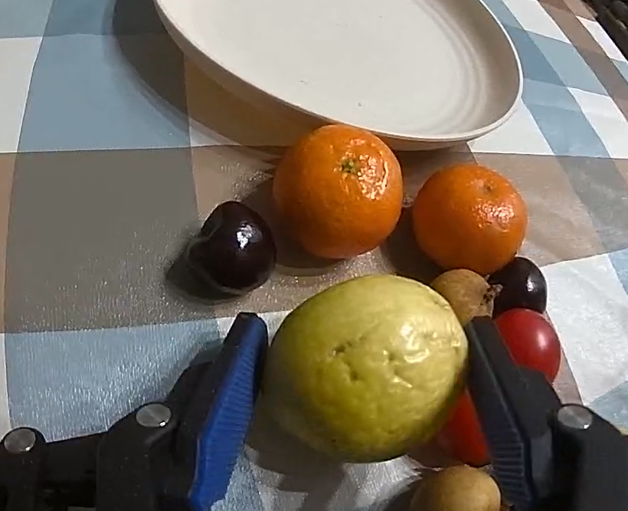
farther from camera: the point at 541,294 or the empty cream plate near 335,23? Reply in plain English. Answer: It's the empty cream plate near 335,23.
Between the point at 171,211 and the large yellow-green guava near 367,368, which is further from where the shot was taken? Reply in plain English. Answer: That's the point at 171,211.
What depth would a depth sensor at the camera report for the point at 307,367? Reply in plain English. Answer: The point at 307,367 sits about 0.096 meters away.
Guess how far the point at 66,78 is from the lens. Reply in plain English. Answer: Its depth is about 0.160 meters.
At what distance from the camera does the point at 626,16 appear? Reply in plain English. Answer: 1.207 meters, roughly.
